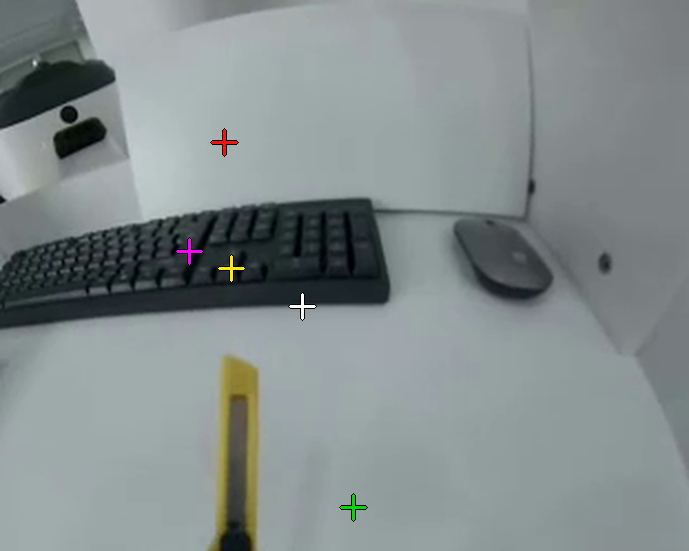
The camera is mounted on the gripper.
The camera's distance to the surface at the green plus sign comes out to one hundred twenty-three millimetres.
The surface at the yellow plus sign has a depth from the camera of two hundred thirty-four millimetres.
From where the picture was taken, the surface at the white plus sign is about two hundred thirty millimetres away.
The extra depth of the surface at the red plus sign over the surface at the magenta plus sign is sixty-two millimetres.
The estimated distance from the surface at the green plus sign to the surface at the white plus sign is one hundred thirty-seven millimetres.
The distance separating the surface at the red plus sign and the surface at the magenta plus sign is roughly one hundred twenty-six millimetres.
